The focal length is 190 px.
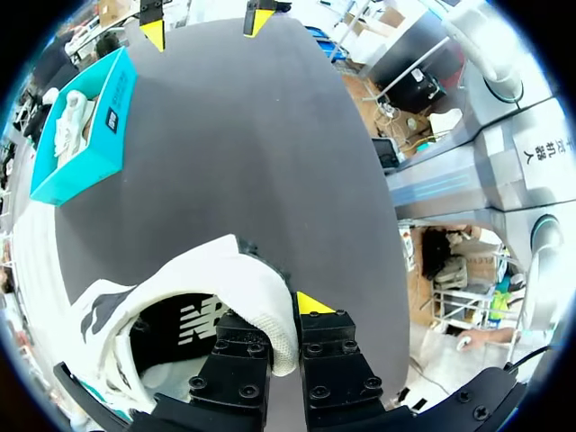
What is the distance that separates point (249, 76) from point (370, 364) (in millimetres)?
888

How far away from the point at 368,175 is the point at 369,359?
52.3 cm

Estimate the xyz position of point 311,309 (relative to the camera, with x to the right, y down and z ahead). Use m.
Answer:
(0.014, 0.048, 0.095)

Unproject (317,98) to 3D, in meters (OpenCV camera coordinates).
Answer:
(0.085, -0.335, 0.440)

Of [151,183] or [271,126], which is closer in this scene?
[151,183]

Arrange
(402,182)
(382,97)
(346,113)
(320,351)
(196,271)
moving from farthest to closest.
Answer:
(382,97), (402,182), (346,113), (196,271), (320,351)

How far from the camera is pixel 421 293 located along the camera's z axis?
141.5 cm

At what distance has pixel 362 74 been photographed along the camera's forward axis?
1458mm

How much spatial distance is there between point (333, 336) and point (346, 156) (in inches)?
17.40

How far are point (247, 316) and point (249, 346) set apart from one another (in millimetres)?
14

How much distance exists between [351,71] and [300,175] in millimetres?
1985

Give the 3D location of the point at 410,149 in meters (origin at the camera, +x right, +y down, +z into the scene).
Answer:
(1.282, -0.730, 1.558)

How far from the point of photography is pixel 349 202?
0.43 metres

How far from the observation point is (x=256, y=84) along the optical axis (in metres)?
0.40

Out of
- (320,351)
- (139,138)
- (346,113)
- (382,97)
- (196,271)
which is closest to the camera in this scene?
(320,351)

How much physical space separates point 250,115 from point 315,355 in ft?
1.50

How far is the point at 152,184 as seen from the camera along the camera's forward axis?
32.7 cm

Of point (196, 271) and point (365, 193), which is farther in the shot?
point (365, 193)

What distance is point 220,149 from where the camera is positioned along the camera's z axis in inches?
14.54

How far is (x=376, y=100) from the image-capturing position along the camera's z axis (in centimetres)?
149.5

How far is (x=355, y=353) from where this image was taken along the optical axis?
63 mm

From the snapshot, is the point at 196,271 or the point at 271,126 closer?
the point at 196,271

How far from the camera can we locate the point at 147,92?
0.33 metres
